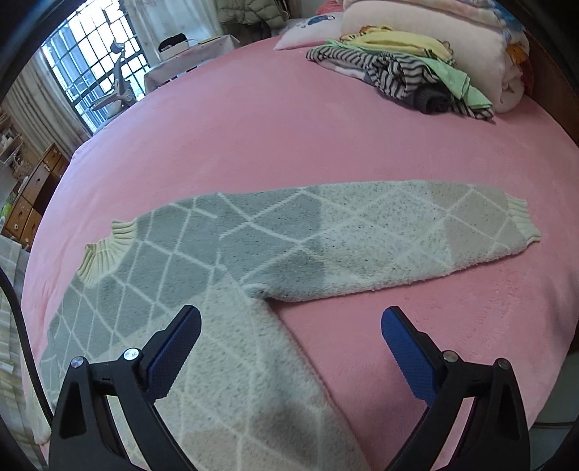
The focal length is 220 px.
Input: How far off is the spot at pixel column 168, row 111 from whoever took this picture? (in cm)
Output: I'd say 55.1 cm.
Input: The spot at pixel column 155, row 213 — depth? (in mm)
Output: Estimated at 290 mm.
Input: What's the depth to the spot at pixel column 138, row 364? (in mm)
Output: Its depth is about 62 mm.
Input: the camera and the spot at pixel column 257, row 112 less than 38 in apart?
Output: Yes
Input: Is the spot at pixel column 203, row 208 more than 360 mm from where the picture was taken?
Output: No
